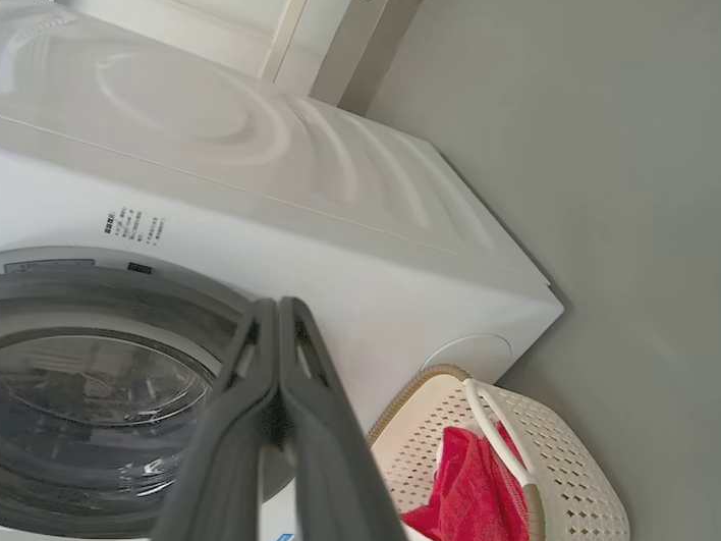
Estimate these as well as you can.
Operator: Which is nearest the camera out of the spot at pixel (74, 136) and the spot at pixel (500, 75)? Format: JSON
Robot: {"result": "spot at pixel (74, 136)"}
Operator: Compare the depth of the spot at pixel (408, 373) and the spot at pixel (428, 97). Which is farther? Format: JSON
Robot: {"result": "spot at pixel (428, 97)"}
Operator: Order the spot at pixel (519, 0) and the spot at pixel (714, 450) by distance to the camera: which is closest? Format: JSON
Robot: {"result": "spot at pixel (714, 450)"}
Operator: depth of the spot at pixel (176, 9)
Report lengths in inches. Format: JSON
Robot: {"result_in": 41}
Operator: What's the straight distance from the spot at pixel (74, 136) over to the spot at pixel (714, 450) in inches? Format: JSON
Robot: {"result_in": 22}
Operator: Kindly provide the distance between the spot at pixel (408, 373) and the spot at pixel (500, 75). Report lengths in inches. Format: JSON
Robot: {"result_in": 18}
